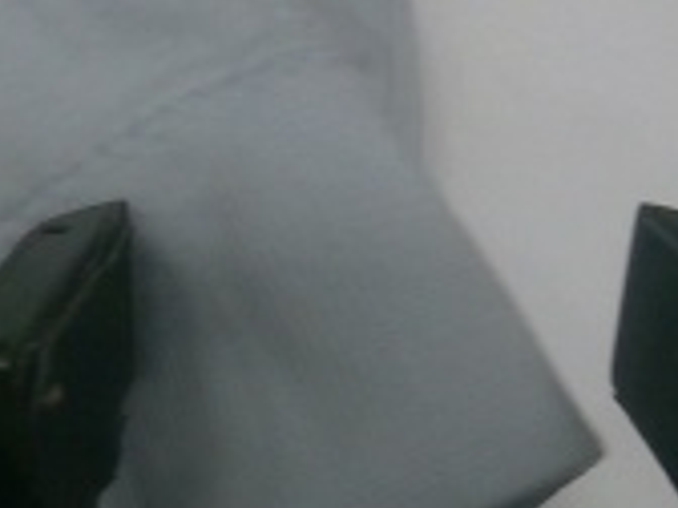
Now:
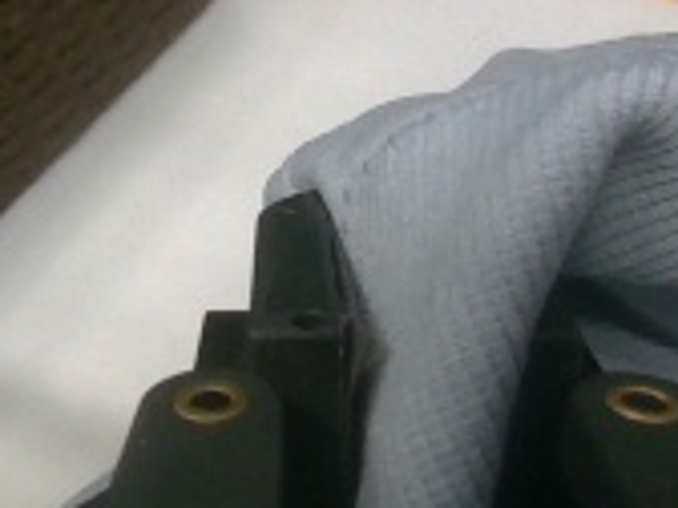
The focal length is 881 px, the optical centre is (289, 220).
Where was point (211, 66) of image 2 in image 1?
out of view
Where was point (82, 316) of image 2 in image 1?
out of view
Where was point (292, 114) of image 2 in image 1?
out of view
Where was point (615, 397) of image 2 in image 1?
on the gripper
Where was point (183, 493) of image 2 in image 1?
on the gripper
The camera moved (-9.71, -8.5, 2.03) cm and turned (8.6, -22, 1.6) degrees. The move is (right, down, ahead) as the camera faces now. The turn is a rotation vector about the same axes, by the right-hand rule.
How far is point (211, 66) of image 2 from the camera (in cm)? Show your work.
Match in image 1: out of view, so can't triangulate
Estimated depth ≈ 41.9 cm
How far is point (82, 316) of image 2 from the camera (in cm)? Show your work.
Match in image 1: out of view, so can't triangulate
Estimated depth ≈ 32.6 cm
